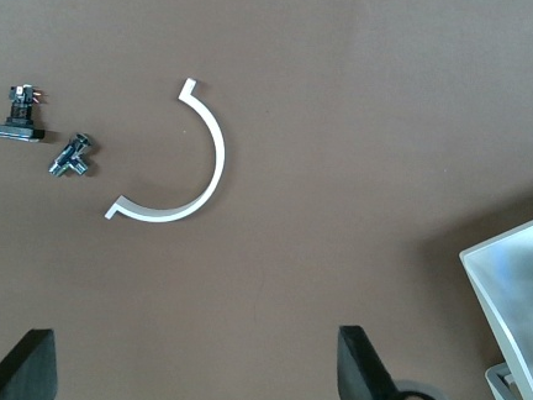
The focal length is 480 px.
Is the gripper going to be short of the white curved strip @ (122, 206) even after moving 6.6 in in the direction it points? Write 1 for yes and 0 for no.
1

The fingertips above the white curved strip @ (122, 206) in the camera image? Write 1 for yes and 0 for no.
0

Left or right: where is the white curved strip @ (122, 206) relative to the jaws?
left

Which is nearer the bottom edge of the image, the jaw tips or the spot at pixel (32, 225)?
the jaw tips

